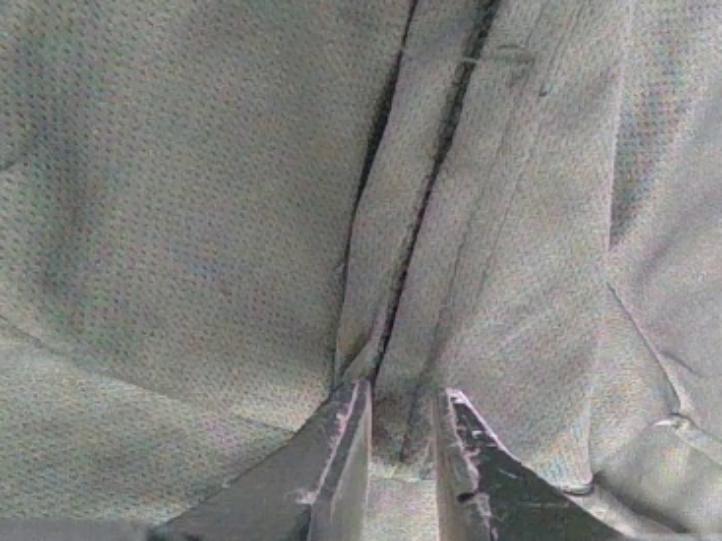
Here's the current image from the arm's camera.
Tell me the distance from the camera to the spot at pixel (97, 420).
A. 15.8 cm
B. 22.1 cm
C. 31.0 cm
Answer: A. 15.8 cm
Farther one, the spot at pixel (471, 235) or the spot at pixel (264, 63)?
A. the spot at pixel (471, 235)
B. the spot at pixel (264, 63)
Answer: A. the spot at pixel (471, 235)
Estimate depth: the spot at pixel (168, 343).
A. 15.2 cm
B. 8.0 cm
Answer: A. 15.2 cm
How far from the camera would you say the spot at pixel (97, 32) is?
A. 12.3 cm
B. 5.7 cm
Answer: A. 12.3 cm
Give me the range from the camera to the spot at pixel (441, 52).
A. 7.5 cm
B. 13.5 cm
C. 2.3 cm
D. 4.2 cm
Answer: B. 13.5 cm
